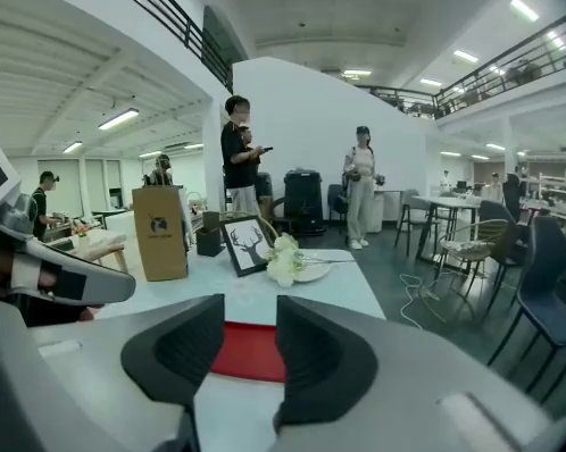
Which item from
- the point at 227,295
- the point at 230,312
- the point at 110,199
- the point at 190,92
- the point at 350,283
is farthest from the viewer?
the point at 110,199

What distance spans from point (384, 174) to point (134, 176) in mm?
6256

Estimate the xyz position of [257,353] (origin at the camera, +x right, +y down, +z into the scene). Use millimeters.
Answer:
(-35, 208, 244)

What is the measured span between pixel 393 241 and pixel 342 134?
1.946m

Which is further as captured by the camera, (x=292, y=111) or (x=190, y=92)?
(x=292, y=111)

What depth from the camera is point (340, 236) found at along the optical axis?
2632 millimetres

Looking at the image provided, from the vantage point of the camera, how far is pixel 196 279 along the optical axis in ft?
1.468

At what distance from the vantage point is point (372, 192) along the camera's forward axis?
2.130m

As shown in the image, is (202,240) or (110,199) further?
(110,199)

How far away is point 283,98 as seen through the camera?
2713 mm

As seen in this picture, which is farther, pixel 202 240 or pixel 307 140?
pixel 307 140

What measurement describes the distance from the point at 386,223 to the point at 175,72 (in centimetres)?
405.0

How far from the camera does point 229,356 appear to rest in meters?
0.233

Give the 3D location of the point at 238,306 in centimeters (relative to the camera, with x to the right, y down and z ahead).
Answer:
(-9.6, 18.1, 35.9)

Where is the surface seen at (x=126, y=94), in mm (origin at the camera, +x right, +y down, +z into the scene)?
(-2460, -2147, 1629)

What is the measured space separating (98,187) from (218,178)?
434.8 cm

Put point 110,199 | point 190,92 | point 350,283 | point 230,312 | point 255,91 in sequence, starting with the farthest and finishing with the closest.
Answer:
1. point 110,199
2. point 255,91
3. point 190,92
4. point 350,283
5. point 230,312

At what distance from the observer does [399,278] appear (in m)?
1.550

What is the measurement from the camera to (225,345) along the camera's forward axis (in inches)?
9.92

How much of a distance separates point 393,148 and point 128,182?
6.532 m

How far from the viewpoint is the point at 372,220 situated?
2.763m

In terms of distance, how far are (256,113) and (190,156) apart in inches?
102.95

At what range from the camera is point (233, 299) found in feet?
1.246
